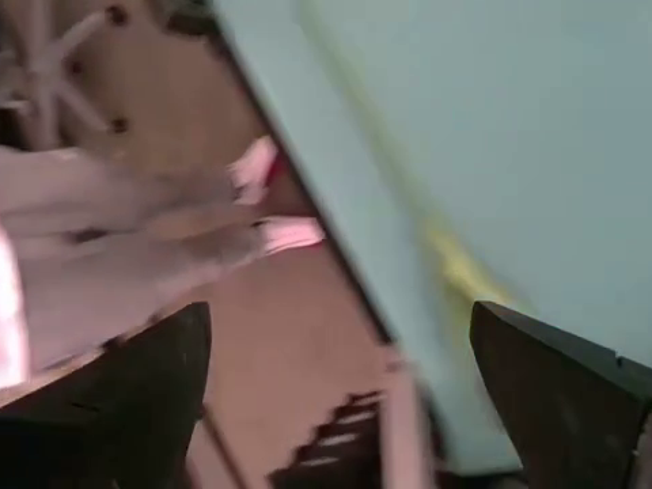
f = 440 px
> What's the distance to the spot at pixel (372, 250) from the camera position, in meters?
Approx. 0.340 m.
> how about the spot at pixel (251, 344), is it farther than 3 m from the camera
No.
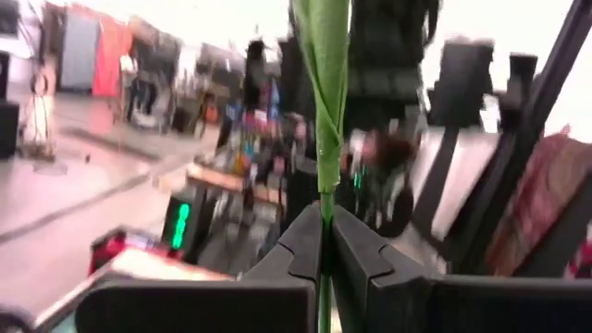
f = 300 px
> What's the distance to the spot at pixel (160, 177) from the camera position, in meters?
Approx. 3.836 m.
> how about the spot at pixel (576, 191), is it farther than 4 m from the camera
No.
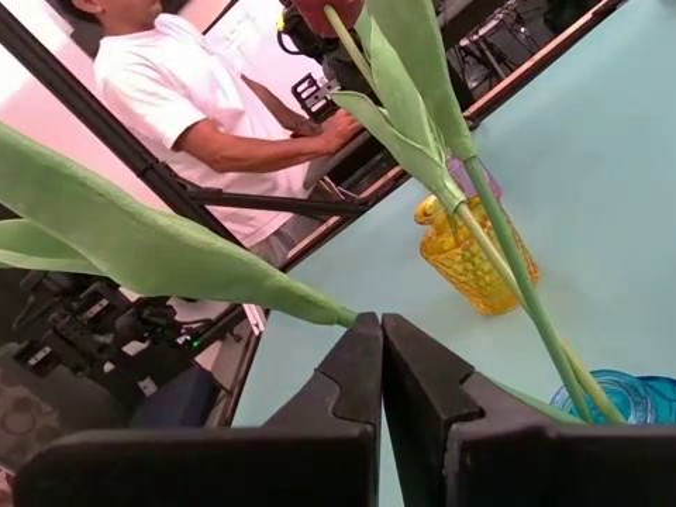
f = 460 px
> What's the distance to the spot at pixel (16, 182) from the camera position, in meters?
Approx. 0.089 m.
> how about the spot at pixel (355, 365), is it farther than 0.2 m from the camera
No.
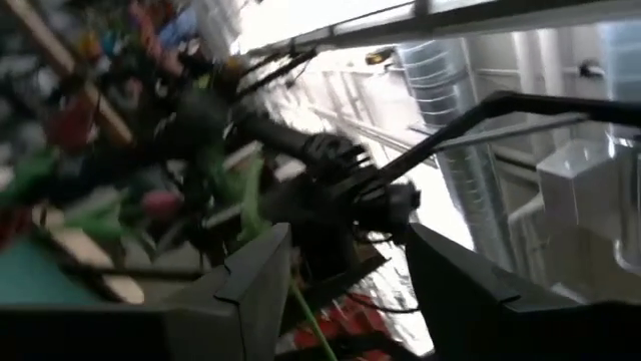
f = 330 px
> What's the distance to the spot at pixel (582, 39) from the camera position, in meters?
Approx. 1.745 m.
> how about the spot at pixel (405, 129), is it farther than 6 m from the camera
No.
